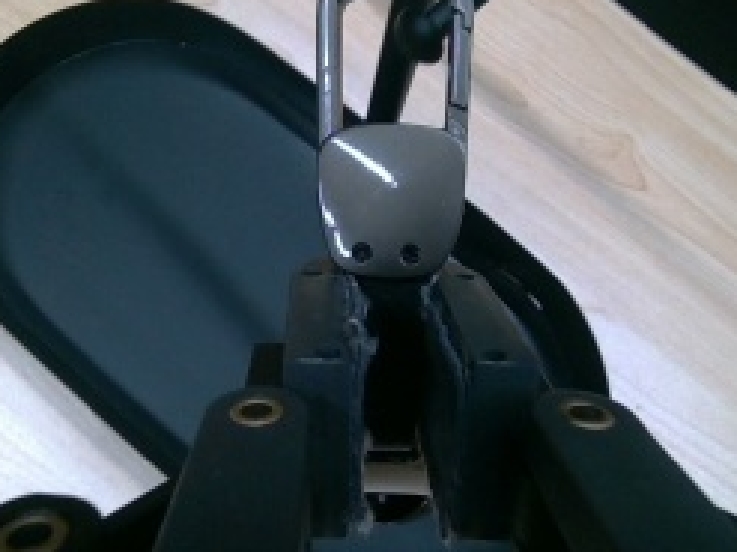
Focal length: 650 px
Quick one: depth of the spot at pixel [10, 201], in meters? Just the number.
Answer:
0.271
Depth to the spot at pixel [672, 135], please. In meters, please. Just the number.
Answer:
0.316
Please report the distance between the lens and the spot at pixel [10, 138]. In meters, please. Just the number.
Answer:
0.277
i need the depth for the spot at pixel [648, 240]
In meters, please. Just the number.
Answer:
0.302
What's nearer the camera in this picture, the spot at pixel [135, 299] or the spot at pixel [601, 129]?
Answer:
spot at pixel [135, 299]
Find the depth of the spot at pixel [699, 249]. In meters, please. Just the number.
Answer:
0.304
